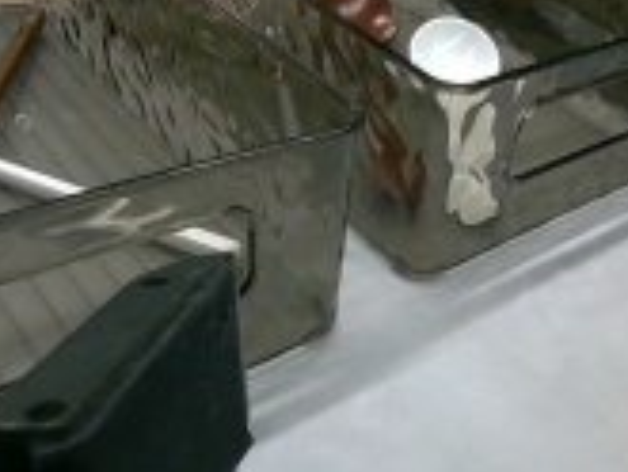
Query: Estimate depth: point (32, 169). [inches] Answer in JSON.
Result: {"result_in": 12.6}
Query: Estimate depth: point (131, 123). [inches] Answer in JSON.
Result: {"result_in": 13.7}
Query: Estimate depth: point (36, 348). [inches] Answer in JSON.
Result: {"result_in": 9.9}
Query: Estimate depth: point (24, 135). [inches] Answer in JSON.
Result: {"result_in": 13.3}
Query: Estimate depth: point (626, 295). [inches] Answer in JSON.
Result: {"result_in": 11.2}
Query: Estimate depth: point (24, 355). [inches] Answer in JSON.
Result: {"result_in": 9.8}
